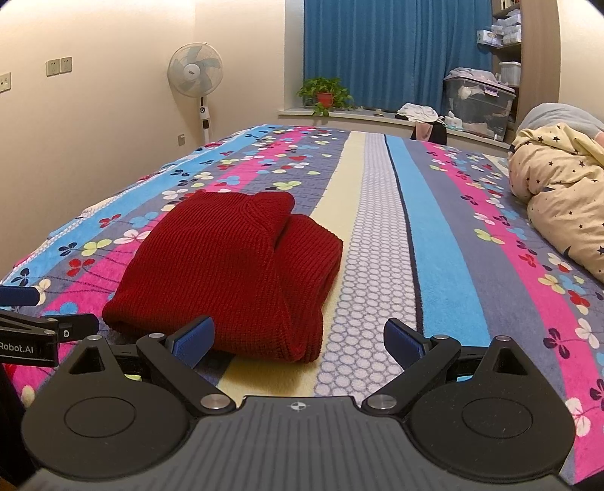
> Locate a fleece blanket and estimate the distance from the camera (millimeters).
(434, 234), 525 mm
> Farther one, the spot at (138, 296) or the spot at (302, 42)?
The spot at (302, 42)
